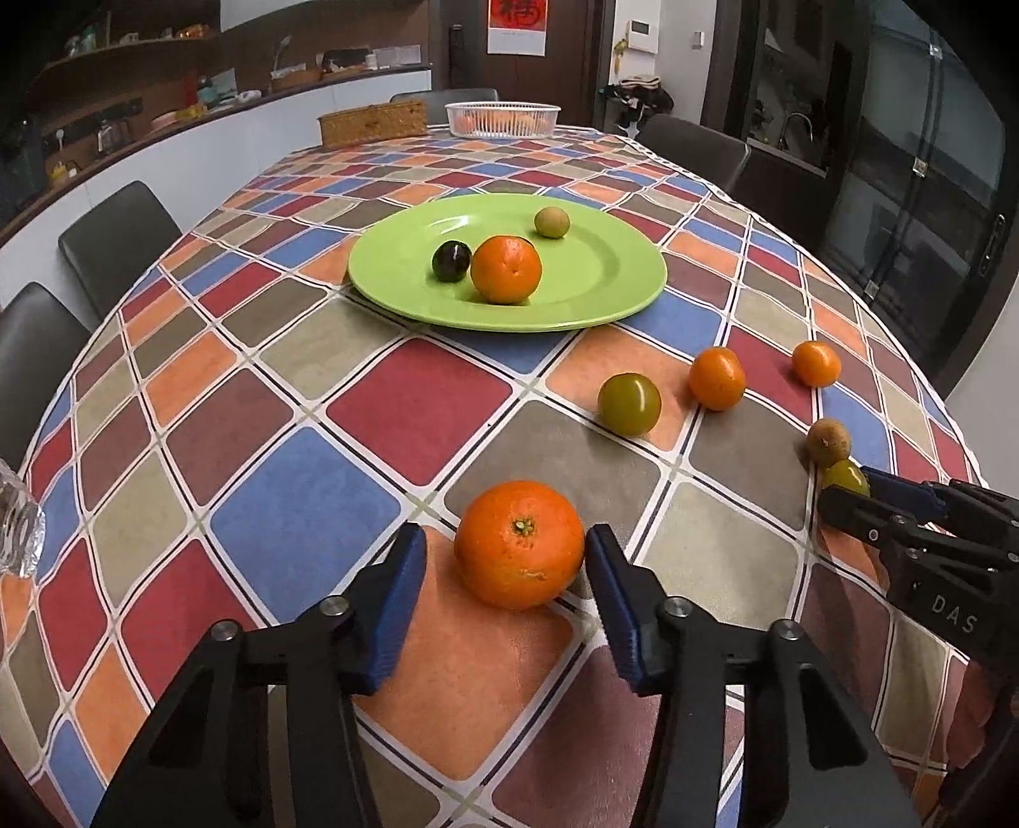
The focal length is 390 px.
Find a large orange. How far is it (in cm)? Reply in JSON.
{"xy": [520, 553], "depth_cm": 10.4}
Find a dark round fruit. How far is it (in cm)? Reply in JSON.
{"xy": [451, 260], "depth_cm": 22.4}
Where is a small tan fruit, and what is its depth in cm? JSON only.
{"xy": [551, 221], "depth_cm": 27.0}
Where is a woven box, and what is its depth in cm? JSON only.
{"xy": [373, 123], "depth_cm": 64.9}
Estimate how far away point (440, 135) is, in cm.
69.9
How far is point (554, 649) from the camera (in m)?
0.113
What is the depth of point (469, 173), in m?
0.438
